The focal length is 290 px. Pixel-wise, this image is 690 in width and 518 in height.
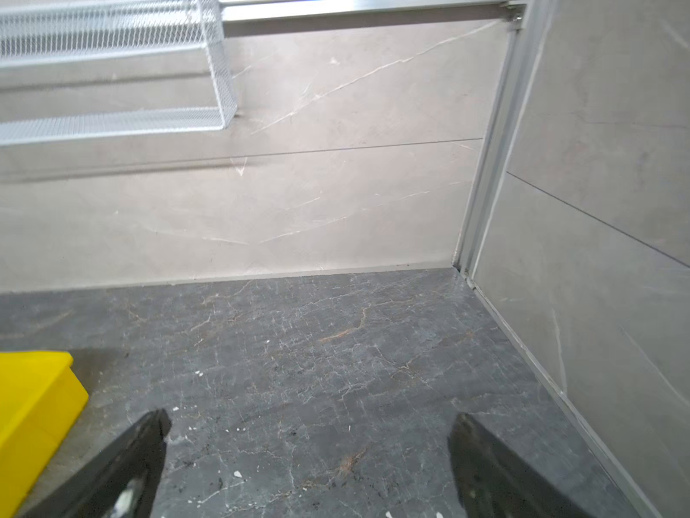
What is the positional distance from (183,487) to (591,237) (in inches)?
21.68

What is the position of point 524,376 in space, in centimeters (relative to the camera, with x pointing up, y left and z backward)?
(-14.7, -23.5, -41.8)

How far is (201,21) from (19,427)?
0.445m

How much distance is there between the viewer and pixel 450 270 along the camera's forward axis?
1.994 ft

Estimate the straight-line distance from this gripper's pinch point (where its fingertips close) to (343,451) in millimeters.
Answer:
277

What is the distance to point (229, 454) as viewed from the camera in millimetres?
313

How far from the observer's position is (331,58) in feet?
1.430

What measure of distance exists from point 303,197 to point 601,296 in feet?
1.468

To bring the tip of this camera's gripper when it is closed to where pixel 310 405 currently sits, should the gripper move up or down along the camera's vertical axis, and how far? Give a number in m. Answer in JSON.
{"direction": "down", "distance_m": 0.123}

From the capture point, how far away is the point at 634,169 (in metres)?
0.356

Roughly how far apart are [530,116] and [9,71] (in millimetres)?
776

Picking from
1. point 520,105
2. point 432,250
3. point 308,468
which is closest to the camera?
point 308,468

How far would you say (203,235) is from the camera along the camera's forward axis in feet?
1.797

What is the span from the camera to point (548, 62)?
1.433 ft

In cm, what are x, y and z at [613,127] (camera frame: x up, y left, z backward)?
(14.0, -30.3, -37.0)

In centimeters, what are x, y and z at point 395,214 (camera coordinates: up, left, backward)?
(8.2, -9.5, -59.3)

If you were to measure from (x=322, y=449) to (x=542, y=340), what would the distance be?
1.224 ft

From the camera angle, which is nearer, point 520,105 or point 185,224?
point 520,105

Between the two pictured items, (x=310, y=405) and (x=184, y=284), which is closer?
(x=310, y=405)

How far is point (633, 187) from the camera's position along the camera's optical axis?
357 mm

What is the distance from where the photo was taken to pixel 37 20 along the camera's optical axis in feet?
1.001

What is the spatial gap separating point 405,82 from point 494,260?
0.338 metres

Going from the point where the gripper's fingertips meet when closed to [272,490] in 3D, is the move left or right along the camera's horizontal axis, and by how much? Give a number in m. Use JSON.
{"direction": "left", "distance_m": 0.062}

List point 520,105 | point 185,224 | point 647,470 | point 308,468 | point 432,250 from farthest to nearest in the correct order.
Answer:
1. point 432,250
2. point 185,224
3. point 520,105
4. point 647,470
5. point 308,468

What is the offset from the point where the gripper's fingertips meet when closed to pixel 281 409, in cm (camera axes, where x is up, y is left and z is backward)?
(-12.6, 6.8, -26.3)

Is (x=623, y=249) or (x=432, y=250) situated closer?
(x=623, y=249)

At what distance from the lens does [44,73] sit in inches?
14.90
